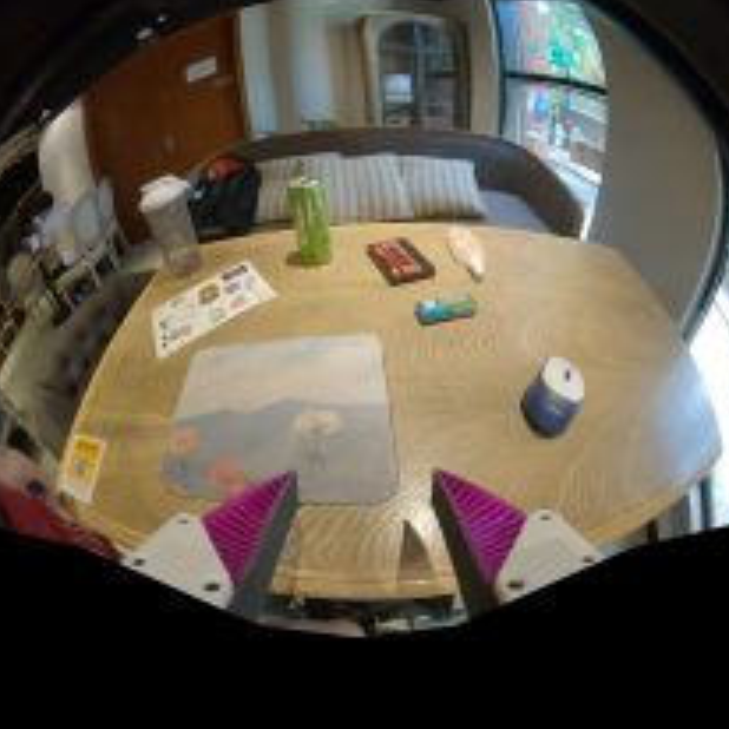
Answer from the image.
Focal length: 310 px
**What's the z-distance of the green bottle @ (309, 221) from the camera? Measure in cm.**
45.4

**Depth of point (107, 253) minus depth of the grey-blue mouse mat @ (295, 415)? Measure in cm.**
176.4

**What's the depth of the dark red box @ (401, 263) in this frame? Measure in cm.**
48.4

**What is the depth value of the sofa @ (405, 185)? Measure in cm.**
113.1

